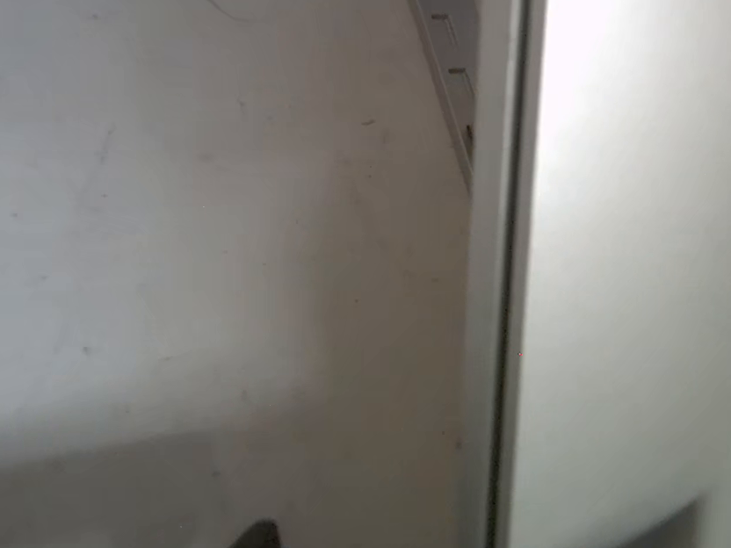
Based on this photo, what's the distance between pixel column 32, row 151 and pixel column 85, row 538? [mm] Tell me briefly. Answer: It's about 66 millimetres.
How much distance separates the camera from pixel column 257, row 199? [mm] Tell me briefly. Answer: It's 144 millimetres away.
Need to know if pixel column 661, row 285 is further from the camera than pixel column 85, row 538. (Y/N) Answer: N.
